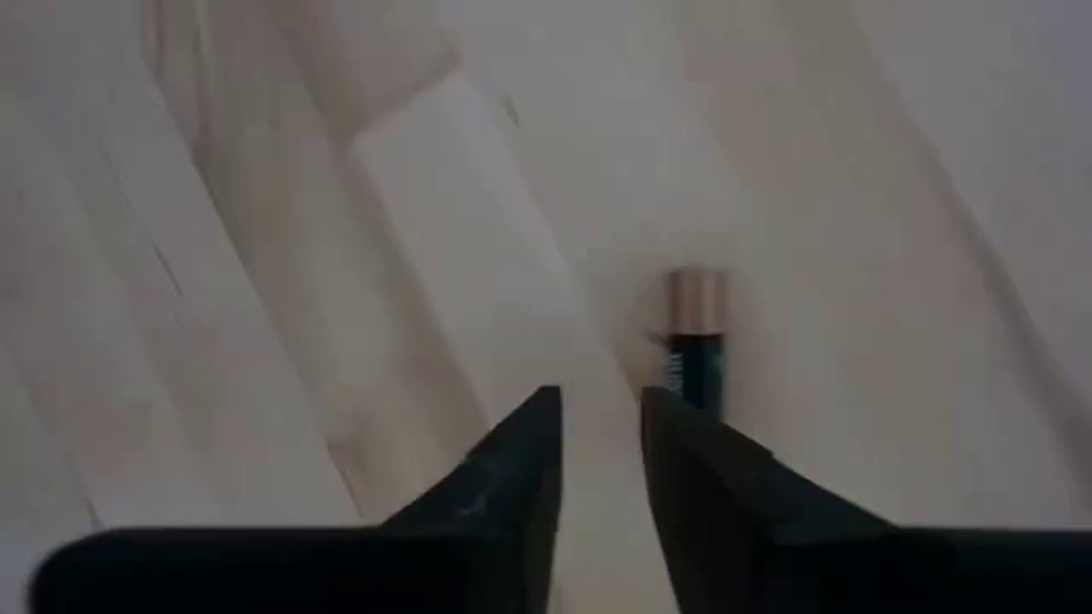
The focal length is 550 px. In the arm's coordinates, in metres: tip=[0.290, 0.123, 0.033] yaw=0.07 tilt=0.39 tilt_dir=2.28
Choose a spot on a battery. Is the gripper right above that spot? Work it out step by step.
Battery: at (697, 347)
Going straight down, the gripper lands at: (625, 372)
Offset right in the picture ≈ 0.019 m
Offset up in the picture ≈ 0.009 m
Picture right, in the arm's axes = (cos(yaw), sin(yaw)) = (cos(0.07), sin(0.07)) = (0.998, 0.070)
Picture up, in the arm's axes = (-sin(yaw), cos(yaw)) = (-0.070, 0.998)
Move = offset right · picture right + offset up · picture up = 0.019 · (0.998, 0.070) + 0.009 · (-0.070, 0.998) = (0.018, 0.010) m
New position = tip + move = (0.290, 0.123) + (0.018, 0.010) = (0.308, 0.133) m
Length of the move = √(0.018² + 0.010²) = 0.021 m
Lined up (within 0.02 m)? 0.021 ≥ 0.02, so no
